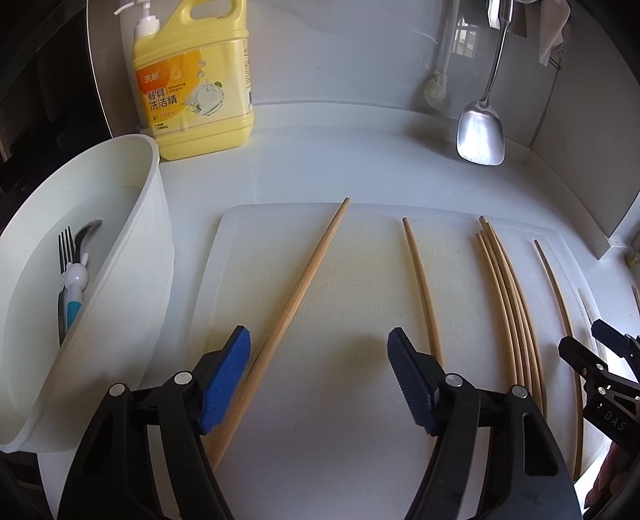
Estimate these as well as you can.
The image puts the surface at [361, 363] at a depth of 117 mm.
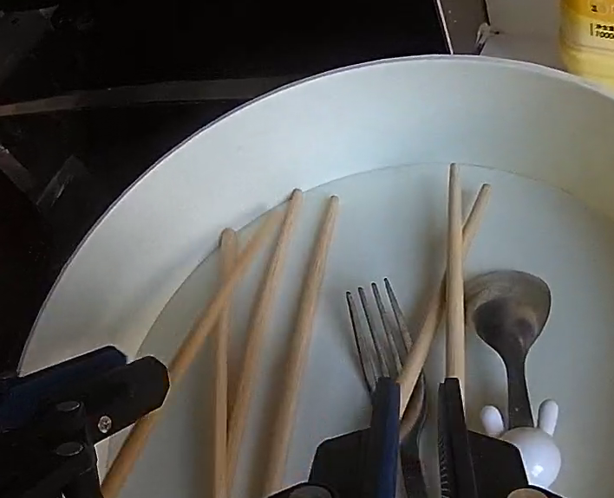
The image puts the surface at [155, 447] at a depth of 222 mm.
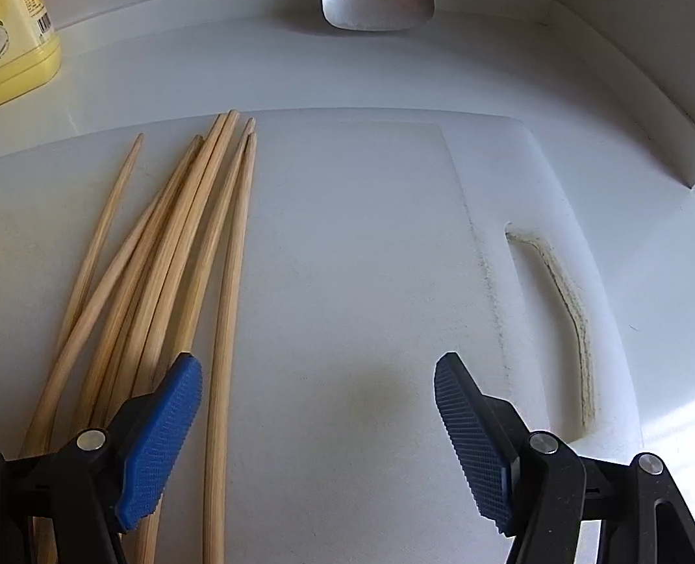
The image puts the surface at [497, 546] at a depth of 104 mm.
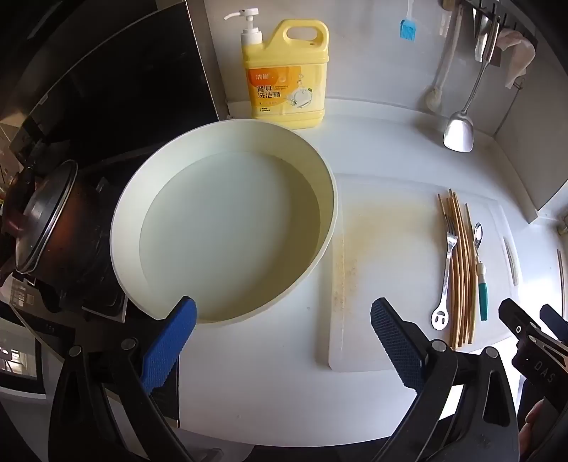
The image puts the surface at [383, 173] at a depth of 326 mm.
